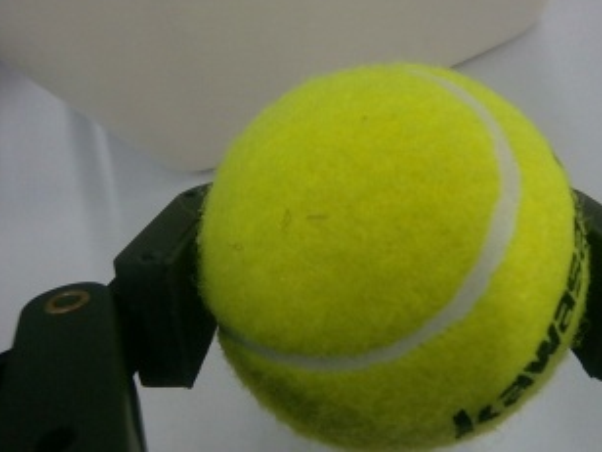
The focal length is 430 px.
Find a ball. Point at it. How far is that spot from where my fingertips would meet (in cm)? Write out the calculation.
Where the fingertips would meet: pixel (378, 241), depth ≈ 11.2 cm
Ball: pixel (386, 249), depth ≈ 6.3 cm
Ahead = object depth − fingertip depth = 6.3 − 11.2 = -4.9 cm
Right of the fingertips ≈ -0.3 cm
Down from the fingertips ≈ -0.2 cm
Straight-line distance = √(ahead² + right² + down²) = √((-4.9)² + (-0.3)² + (-0.2)²) = 4.9 cm
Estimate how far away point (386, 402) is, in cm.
6.2
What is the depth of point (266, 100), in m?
0.201
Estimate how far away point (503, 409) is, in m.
0.065
